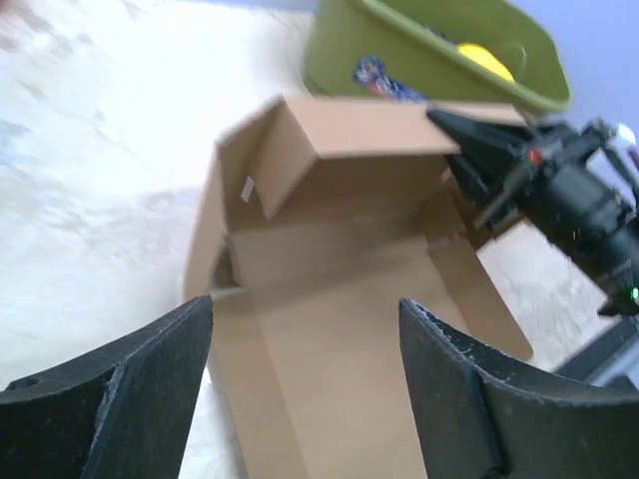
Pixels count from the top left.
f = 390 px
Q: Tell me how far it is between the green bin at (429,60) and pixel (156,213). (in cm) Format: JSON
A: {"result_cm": 36.9}
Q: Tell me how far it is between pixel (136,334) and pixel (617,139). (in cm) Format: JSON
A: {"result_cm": 39.2}
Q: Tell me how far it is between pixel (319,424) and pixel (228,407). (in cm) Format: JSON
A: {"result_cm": 8.4}
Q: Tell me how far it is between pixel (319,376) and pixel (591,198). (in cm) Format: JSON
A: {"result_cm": 26.9}
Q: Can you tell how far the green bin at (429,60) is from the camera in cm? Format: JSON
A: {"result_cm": 47.9}
